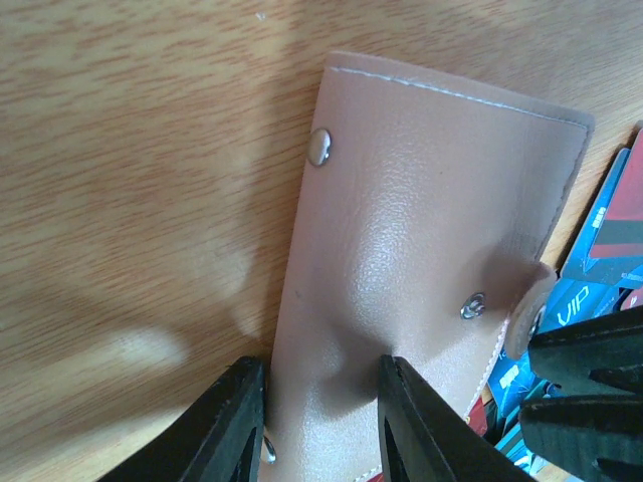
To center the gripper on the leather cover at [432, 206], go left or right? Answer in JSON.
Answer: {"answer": "right"}
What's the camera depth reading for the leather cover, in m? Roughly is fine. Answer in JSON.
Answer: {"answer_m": 0.08}
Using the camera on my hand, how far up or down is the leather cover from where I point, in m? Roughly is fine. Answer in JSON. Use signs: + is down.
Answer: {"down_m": -0.04}
